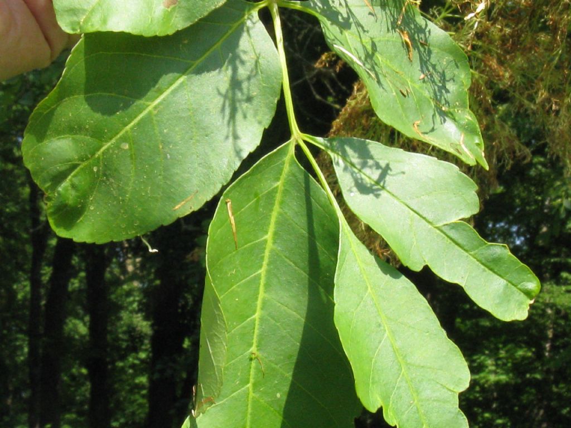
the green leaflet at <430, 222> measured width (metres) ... 0.036
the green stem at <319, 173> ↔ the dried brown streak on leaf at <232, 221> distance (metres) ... 0.034
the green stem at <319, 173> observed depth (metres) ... 0.321
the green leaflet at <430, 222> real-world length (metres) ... 0.092
